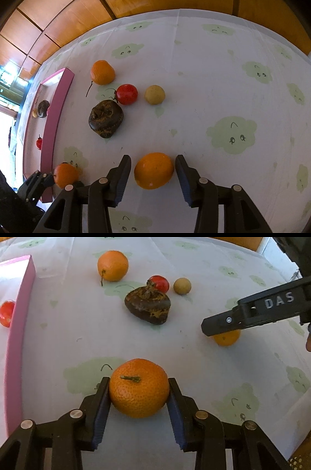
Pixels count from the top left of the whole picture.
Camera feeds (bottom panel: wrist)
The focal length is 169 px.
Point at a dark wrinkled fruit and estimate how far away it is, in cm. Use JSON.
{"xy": [148, 305], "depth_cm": 16.5}
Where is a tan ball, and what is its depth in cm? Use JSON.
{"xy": [182, 286], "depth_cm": 21.7}
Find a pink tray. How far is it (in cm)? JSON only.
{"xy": [19, 321], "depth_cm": 13.1}
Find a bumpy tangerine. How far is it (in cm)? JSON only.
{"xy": [138, 387], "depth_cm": 9.4}
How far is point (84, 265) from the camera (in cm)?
23.4
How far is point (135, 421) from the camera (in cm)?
11.7
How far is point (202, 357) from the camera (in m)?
0.17
